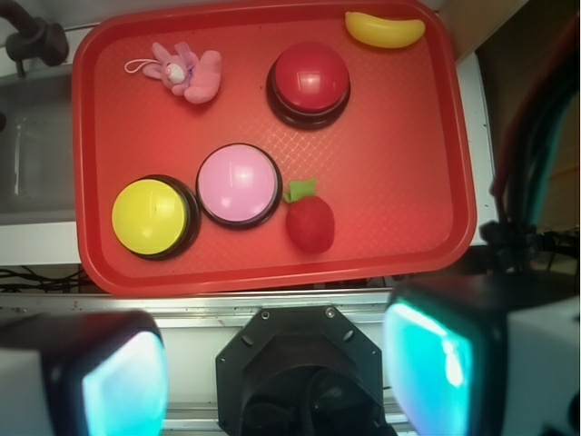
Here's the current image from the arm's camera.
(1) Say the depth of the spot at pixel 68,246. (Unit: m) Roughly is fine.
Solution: 0.30
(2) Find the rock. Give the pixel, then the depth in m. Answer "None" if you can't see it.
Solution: None
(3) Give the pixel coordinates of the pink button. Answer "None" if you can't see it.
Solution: 238,184
